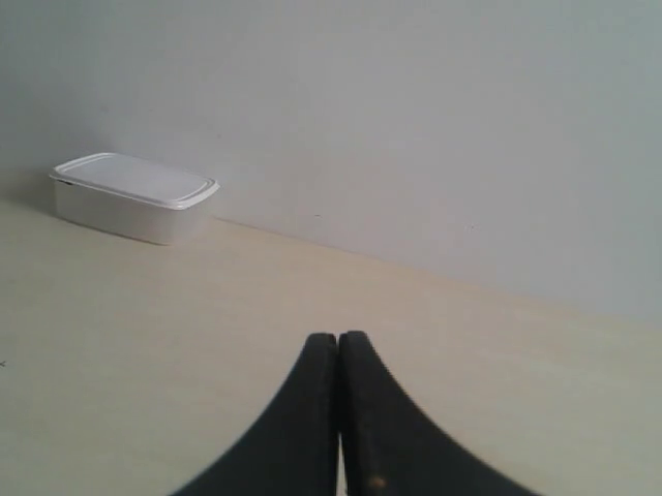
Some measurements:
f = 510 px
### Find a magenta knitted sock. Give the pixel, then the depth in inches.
I can't find the magenta knitted sock in this picture.

### Depth reading at pixel [388, 231]? Use a full sentence.
The camera is separated from pixel [388, 231] by 27.7 inches.

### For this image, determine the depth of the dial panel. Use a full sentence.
I don't see the dial panel anywhere in the frame.

### Point to the container, then give the depth in inches.
[136, 197], 24.1 inches

